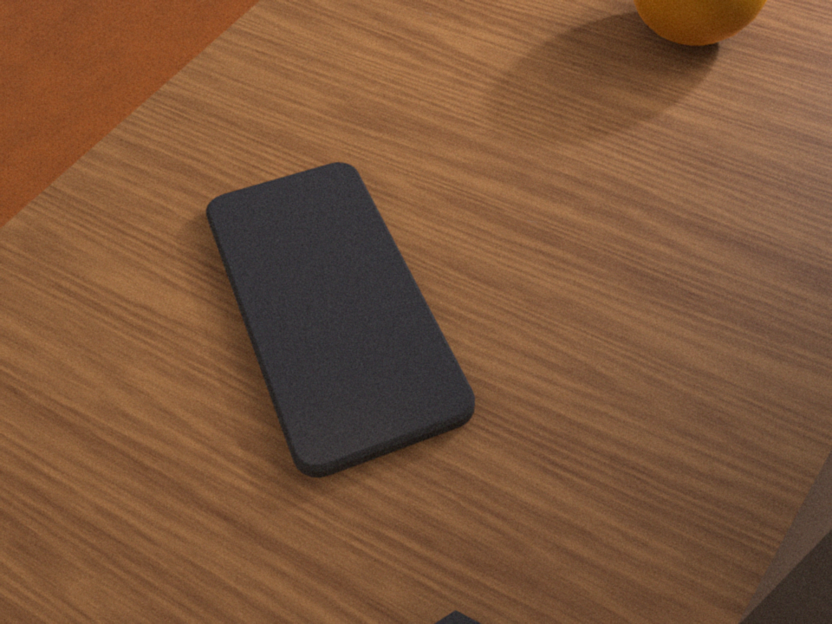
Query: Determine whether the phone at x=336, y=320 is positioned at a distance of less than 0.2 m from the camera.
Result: Nope
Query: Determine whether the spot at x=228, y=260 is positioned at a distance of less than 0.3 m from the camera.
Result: Nope
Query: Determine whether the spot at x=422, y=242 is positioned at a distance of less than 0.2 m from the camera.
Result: Nope
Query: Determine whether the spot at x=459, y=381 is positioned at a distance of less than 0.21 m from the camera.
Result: Nope
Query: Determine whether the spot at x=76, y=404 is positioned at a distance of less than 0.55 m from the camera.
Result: Yep
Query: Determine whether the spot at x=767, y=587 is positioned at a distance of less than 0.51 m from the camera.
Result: Yep
